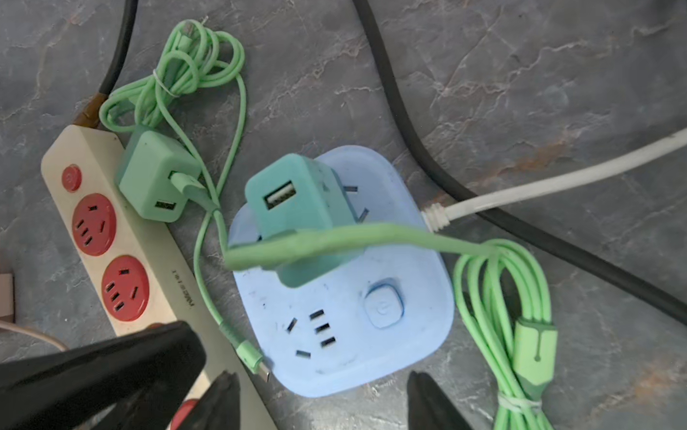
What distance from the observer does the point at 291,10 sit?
0.630ft

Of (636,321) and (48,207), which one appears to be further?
(48,207)

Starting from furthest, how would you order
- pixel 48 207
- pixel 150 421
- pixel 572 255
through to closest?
pixel 48 207
pixel 572 255
pixel 150 421

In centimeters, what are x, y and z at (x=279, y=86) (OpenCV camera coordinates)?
(-4.0, -7.4, 19.4)

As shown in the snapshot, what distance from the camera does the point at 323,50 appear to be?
187 millimetres

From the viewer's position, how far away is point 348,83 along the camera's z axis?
183mm

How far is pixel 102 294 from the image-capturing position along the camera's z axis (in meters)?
0.19

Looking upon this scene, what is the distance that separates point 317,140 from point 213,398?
0.14 meters

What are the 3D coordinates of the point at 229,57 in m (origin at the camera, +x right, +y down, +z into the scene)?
(-0.074, -0.095, 0.202)

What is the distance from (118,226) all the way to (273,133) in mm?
110

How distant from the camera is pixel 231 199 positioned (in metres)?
0.20

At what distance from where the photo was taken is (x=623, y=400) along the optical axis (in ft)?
0.50

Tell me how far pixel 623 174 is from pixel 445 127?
0.08 metres

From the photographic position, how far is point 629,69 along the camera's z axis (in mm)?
149

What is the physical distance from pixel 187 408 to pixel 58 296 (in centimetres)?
16.3

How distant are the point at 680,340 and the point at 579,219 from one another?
0.189 feet

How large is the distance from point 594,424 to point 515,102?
0.14 m

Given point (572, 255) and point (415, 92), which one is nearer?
point (572, 255)

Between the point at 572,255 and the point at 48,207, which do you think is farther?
the point at 48,207

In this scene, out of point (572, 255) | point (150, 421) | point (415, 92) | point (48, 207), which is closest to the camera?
point (150, 421)

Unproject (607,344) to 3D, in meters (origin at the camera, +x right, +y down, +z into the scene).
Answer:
(0.115, 0.052, 0.153)

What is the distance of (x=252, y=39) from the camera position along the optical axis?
0.20 metres

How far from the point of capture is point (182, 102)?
214 millimetres
